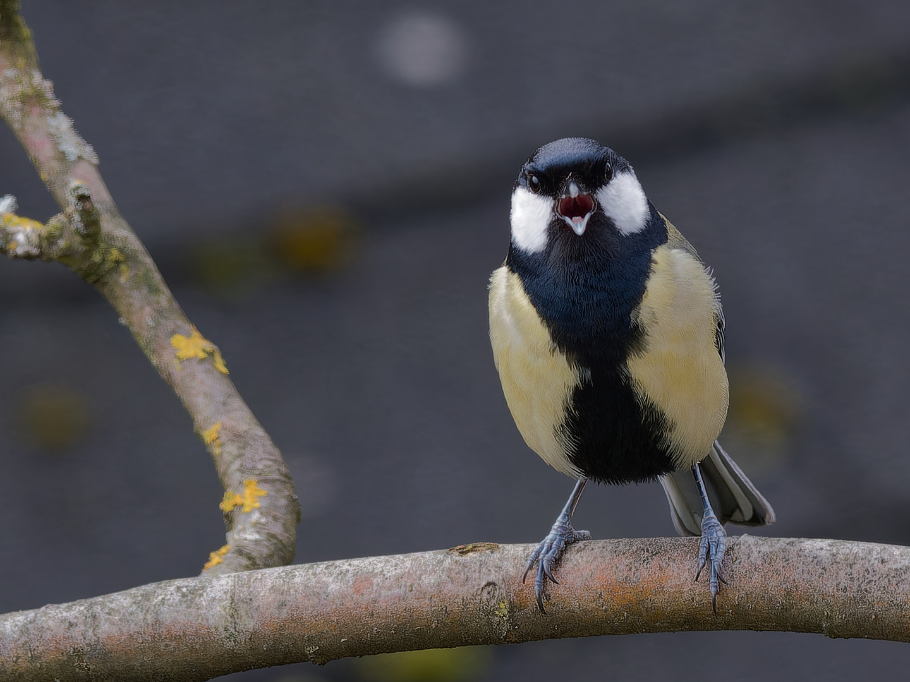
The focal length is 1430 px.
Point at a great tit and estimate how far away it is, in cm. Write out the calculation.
Pixel: (613, 348)
Opposite edges: (548, 144), (715, 610)
Span in pixels = sqrt((715 - 548)^2 + (610 - 144)^2) = 495 px
True span ≈ 11.2 cm
Depth = focal length * true span / span in pixels = 1430 * 11.2 / 495 = 32.4 cm
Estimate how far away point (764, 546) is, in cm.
29.3
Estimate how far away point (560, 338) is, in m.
0.32
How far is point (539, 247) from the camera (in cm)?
32.4
